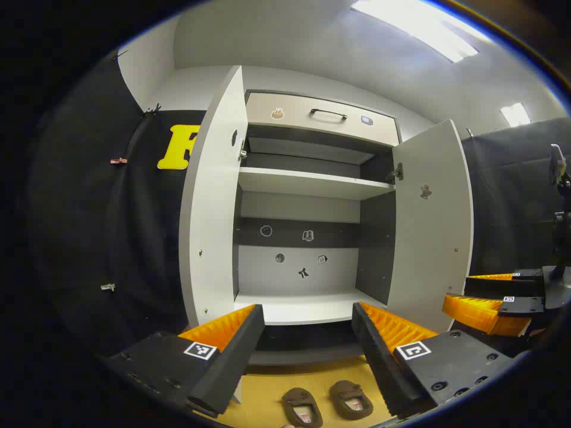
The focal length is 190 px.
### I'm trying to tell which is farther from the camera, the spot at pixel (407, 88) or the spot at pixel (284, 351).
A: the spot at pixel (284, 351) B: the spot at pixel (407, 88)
B

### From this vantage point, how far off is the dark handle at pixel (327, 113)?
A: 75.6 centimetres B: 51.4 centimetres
B

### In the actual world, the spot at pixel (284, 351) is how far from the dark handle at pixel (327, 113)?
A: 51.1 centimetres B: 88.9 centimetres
B

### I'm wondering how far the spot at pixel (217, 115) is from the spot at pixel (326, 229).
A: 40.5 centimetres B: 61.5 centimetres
B

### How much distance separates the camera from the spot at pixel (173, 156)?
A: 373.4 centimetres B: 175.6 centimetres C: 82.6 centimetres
C

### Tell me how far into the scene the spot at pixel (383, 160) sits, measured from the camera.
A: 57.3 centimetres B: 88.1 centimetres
A

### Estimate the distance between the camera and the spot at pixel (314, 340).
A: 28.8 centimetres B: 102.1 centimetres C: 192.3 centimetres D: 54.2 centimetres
D

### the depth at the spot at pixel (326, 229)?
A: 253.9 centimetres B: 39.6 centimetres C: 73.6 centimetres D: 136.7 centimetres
C

